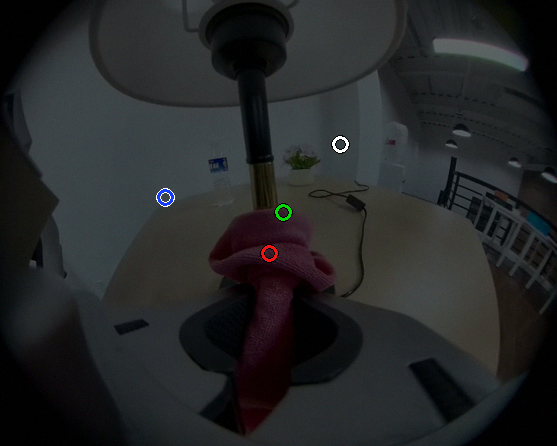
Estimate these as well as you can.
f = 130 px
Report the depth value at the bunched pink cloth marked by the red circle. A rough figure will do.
9 cm, roughly.
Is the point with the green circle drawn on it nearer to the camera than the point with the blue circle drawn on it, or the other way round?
It's the point with the green circle drawn on it.
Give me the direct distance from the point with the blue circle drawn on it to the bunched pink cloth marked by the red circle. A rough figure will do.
It's about 78 cm.
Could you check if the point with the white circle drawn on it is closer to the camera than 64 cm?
No
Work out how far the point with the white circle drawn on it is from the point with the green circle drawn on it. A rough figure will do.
The distance is about 120 cm.
